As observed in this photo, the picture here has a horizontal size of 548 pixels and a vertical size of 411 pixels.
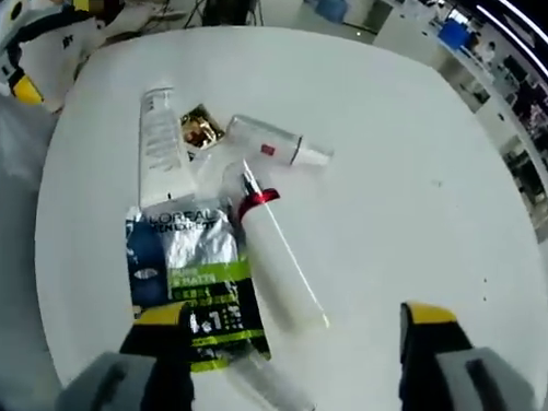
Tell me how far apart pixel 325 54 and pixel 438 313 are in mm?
516

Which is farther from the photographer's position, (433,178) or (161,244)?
(433,178)

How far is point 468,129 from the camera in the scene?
1.571 feet

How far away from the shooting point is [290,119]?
11.66 inches

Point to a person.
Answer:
(47, 43)

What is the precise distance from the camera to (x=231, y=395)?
0.487 feet

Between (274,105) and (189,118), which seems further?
(274,105)

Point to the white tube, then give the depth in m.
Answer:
(154, 145), 0.208 m

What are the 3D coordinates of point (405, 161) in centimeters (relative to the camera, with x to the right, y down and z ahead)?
(20.5, -7.1, 31.6)

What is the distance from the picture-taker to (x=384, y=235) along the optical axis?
249mm

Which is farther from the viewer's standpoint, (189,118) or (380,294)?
(189,118)

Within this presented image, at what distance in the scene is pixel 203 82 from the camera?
0.975 feet

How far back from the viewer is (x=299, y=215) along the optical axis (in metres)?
0.237

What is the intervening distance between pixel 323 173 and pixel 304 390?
0.238m

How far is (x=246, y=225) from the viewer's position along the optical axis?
0.649ft

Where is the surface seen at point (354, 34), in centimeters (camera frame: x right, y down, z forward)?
(101.5, -230.3, 230.8)

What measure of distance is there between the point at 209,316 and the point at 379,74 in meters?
0.568

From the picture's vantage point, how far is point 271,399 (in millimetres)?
152

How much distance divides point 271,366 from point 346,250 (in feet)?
0.457
